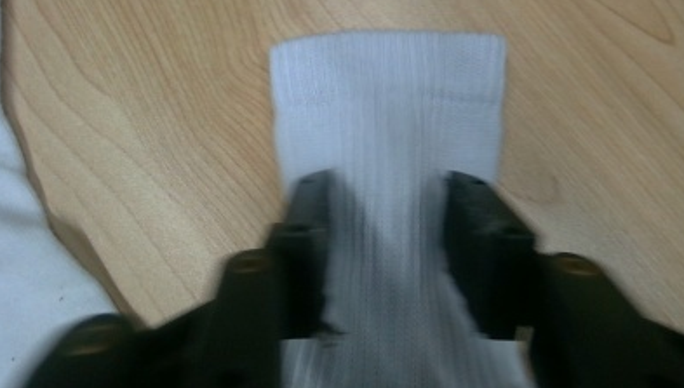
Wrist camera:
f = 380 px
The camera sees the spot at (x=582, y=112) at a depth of 11.5 cm.
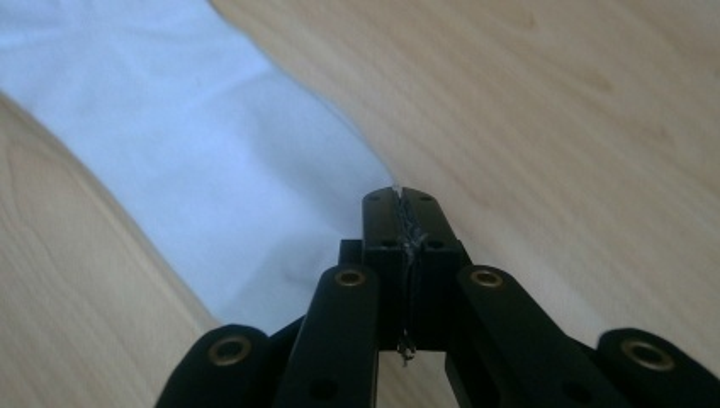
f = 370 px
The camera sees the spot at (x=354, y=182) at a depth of 15.5 cm.
